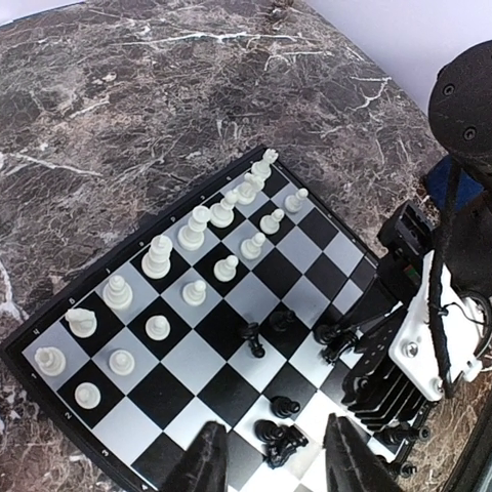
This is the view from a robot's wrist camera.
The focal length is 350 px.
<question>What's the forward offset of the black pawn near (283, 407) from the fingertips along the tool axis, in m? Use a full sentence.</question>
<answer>The gripper's remaining advance to be level with the black pawn near (283, 407) is 0.094 meters.</answer>
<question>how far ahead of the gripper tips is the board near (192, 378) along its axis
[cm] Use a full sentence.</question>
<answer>The gripper's remaining advance to be level with the board near (192, 378) is 9.7 centimeters.</answer>
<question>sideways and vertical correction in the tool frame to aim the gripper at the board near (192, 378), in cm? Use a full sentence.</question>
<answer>It's 5.2 centimeters left and 7.6 centimeters down in the gripper's frame.</answer>
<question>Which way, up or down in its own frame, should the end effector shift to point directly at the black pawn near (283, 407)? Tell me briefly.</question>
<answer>It's down in the gripper's frame.</answer>
